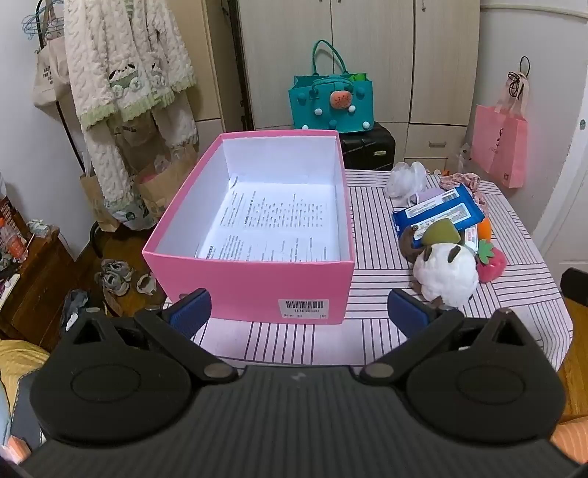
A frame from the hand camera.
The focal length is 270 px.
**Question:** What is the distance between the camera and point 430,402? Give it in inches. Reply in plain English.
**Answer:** The distance from the camera to point 430,402 is 1.7 in.

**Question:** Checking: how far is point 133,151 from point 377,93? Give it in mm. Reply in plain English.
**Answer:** A string stretched from point 133,151 to point 377,93 would measure 1238 mm.

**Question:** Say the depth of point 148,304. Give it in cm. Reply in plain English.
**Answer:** The distance between the lens and point 148,304 is 105.7 cm.

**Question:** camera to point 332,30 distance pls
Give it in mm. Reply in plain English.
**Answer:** The range from the camera to point 332,30 is 854 mm.

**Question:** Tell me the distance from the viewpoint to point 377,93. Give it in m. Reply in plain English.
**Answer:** In camera coordinates, point 377,93 has a depth of 1.033 m.

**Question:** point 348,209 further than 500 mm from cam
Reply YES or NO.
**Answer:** NO

